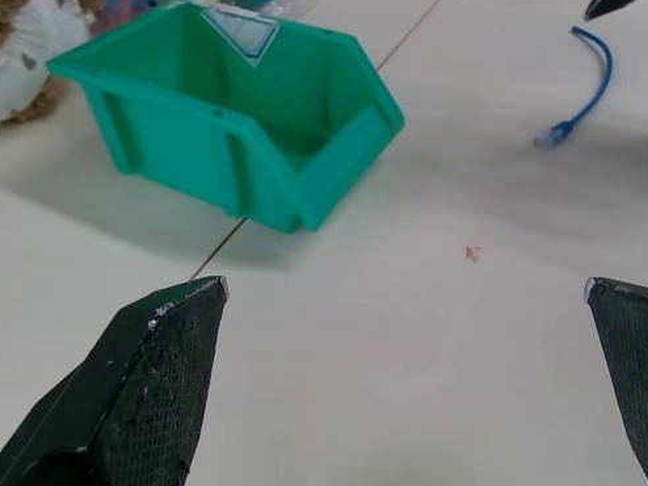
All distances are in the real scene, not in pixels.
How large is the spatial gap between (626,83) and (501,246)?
0.23 m

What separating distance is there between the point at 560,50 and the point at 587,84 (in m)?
0.06

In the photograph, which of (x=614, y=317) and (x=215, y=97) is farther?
(x=215, y=97)

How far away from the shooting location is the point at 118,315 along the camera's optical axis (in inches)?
3.03

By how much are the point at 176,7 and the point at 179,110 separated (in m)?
0.12

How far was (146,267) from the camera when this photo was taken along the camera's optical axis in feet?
0.94

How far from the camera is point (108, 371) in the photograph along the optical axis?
0.216 feet

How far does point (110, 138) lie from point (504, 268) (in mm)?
241

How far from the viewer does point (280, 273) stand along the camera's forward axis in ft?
0.89

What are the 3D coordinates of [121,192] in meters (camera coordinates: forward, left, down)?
(0.331, 0.126, -0.031)

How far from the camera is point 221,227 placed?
30.8 centimetres

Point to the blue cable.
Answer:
(607, 72)

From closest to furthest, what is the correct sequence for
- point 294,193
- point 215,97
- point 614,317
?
point 614,317, point 294,193, point 215,97

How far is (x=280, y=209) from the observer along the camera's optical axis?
0.948 feet

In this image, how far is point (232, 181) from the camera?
28.7 centimetres

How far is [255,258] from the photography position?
28.3cm

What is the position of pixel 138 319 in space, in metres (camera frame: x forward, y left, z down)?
(0.075, 0.026, 0.011)

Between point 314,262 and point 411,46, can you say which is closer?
point 314,262
